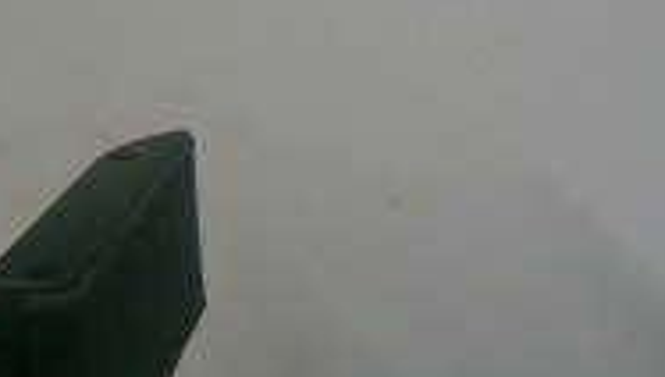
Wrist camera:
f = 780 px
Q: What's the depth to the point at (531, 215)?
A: 16.8 centimeters
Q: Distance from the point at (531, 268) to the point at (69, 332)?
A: 11.4 centimeters
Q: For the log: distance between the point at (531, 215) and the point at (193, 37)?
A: 9.5 centimeters
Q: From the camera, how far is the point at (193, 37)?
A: 19.7 centimeters
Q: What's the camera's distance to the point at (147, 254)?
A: 8.0 centimeters
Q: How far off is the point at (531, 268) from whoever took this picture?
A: 16.0 centimeters
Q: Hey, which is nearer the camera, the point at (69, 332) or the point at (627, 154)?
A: The point at (69, 332)
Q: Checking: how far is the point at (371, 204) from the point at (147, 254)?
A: 9.3 centimeters
